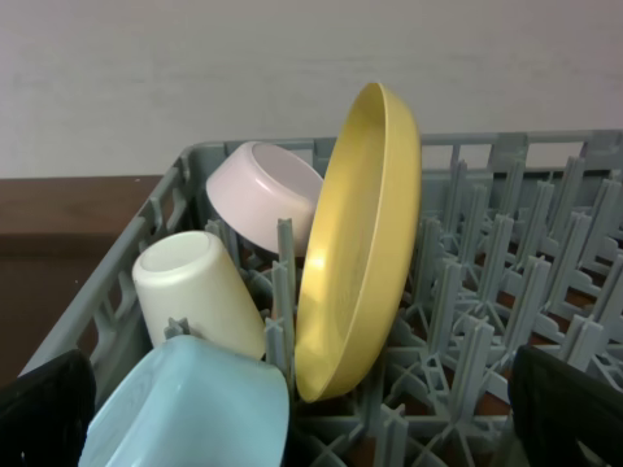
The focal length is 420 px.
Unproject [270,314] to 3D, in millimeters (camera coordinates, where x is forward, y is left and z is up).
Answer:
(334, 33, -64)

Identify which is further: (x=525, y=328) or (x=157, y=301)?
(x=525, y=328)

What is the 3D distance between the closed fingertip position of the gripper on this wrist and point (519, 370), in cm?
5.0

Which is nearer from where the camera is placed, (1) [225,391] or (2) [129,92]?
(1) [225,391]

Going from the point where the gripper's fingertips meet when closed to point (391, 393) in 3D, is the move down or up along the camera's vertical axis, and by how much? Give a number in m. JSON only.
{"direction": "down", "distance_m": 0.067}

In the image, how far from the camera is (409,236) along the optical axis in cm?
16.6

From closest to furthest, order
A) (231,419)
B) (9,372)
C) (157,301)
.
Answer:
(231,419) < (157,301) < (9,372)

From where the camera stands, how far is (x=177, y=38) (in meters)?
0.53

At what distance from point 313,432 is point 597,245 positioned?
1.025 ft

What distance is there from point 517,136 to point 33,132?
64.2cm

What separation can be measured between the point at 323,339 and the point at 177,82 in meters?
0.45

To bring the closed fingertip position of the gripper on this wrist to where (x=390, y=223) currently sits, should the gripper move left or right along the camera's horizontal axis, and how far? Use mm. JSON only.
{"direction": "right", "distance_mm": 35}

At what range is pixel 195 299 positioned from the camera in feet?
0.78

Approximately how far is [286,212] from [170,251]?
106 millimetres

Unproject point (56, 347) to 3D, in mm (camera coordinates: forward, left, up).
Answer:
(195, 122, -54)

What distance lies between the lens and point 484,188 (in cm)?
45.3

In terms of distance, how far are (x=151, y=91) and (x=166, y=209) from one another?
256 mm

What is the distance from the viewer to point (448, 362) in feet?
0.96

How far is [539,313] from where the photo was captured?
34.9 centimetres

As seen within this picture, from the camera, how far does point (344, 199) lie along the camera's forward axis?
0.31 meters

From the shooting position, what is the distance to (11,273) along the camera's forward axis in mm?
414

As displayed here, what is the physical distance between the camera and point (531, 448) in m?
0.09

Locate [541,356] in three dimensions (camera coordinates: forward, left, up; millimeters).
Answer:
(88, -47, -25)

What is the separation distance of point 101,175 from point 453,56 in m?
0.53

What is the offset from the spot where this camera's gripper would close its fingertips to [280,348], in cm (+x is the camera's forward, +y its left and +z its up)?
(12.8, 1.2, -2.6)

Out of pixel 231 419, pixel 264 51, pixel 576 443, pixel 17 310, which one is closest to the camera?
pixel 576 443

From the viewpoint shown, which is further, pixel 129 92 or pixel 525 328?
pixel 129 92
